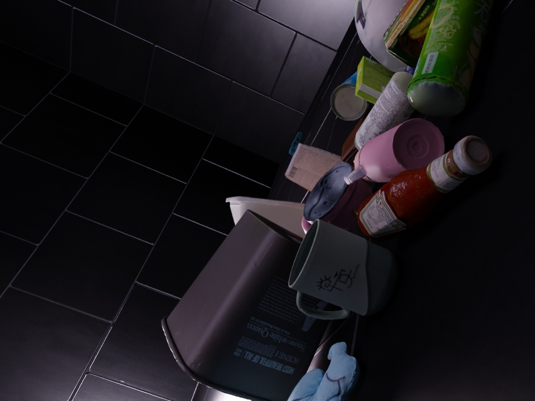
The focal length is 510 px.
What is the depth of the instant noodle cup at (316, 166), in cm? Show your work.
Opposite edges: (299, 143), (339, 163)
Actual size parallel to the image plane ≈ 9.4 cm
Apparent size = sqrt((339 - 299)^2 + (163 - 143)^2) = 45 px
Depth = focal length * actual size / apparent size = 510 * 9.4 / 45 = 106.5 cm
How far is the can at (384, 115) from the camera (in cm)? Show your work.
Opposite edges: (408, 72), (358, 150)
Actual size parallel to the image plane ≈ 14.8 cm
Apparent size = sqrt((408 - 358)^2 + (150 - 72)^2) = 93 px
Depth = focal length * actual size / apparent size = 510 * 14.8 / 93 = 81.2 cm
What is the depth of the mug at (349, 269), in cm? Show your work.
Opposite edges: (294, 257), (390, 296)
Actual size parallel to the image plane ≈ 11.9 cm
Apparent size = sqrt((390 - 294)^2 + (296 - 257)^2) = 104 px
Depth = focal length * actual size / apparent size = 510 * 11.9 / 104 = 58.4 cm
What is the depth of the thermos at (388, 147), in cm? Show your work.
Opposite edges: (344, 179), (440, 131)
Actual size parallel to the image plane ≈ 14.3 cm
Apparent size = sqrt((440 - 344)^2 + (179 - 131)^2) = 107 px
Depth = focal length * actual size / apparent size = 510 * 14.3 / 107 = 68.2 cm
